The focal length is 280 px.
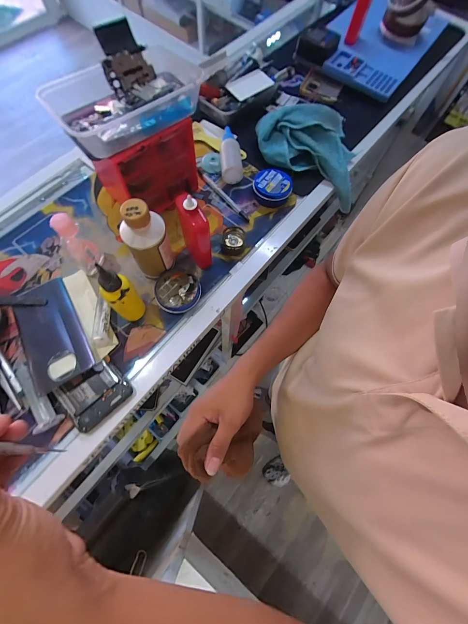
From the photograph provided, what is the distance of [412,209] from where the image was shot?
22.0cm

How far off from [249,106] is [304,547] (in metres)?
1.546

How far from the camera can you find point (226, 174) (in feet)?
1.509

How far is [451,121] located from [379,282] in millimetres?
2269

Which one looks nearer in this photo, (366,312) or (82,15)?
(366,312)

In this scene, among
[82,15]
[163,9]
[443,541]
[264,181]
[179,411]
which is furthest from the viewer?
[82,15]

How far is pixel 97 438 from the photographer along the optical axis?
0.342 m

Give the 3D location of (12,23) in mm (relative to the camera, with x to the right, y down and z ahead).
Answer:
(-1413, -1835, 1771)

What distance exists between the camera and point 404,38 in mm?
626

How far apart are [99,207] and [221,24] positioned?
1703 millimetres

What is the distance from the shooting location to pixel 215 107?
506 millimetres

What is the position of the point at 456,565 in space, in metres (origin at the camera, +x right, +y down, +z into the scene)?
(0.131, 0.150, 0.164)

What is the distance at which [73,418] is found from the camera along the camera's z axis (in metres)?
0.335

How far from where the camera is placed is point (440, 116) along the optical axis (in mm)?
1842

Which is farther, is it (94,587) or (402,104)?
(402,104)

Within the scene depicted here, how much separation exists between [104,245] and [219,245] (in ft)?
0.579

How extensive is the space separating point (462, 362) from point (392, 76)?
2.215 feet

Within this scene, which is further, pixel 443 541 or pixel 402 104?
pixel 402 104

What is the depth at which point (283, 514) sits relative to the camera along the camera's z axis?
3.983 feet

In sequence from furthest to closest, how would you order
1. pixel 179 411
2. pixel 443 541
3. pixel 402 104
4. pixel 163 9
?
pixel 163 9
pixel 179 411
pixel 402 104
pixel 443 541

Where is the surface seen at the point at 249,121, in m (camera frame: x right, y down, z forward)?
(0.028, -0.355, 0.518)

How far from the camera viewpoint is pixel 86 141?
304 millimetres

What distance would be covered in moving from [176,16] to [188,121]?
1.695 m
